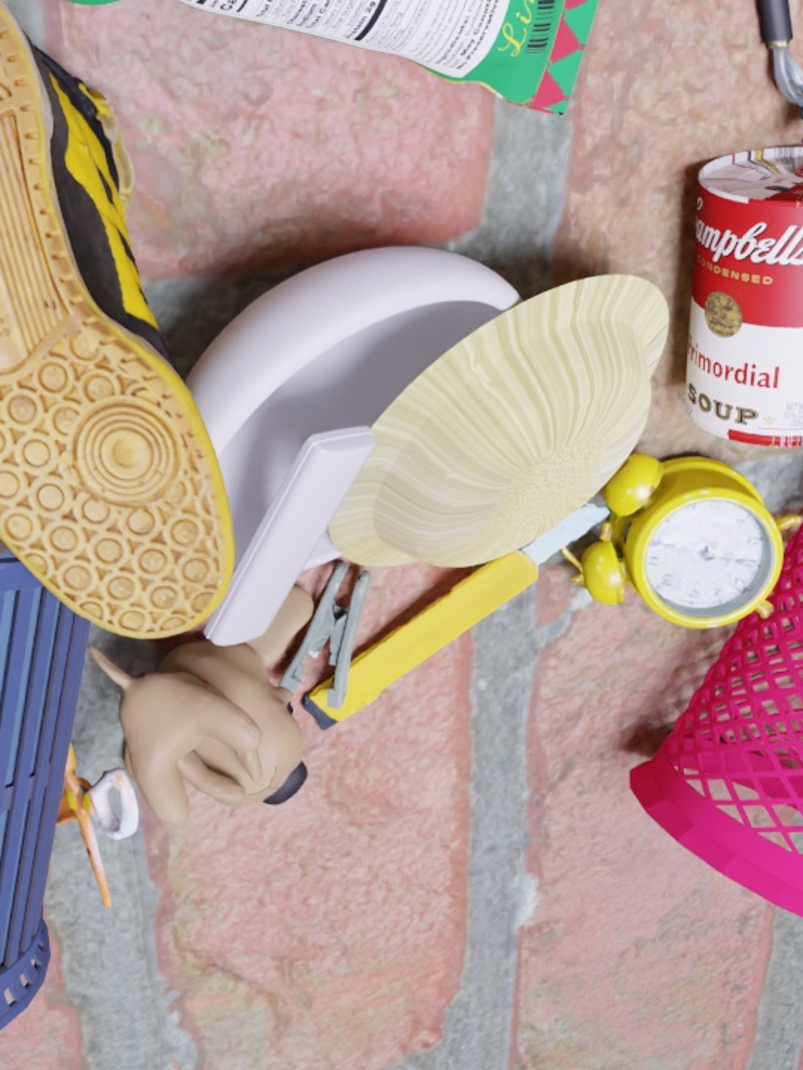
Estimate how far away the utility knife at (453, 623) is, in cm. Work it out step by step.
Edges: (313, 717), (603, 502)
True size across the line of sight ≈ 18.6 cm
Size in pixels = √((603 - 313)² + (717 - 502)²) = 361 px
Focal length ≈ 1360 px
Distance = focal length × true size / size in pixels = 1360 × 18.6 / 361 = 70.1 cm
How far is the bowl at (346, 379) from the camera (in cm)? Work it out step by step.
Edges: (237, 551), (518, 293)
True size across the line of sight ≈ 16.4 cm
Size in pixels = √((518 - 237)² + (551 - 293)²) = 381 px
Distance = focal length × true size / size in pixels = 1360 × 16.4 / 381 = 58.5 cm
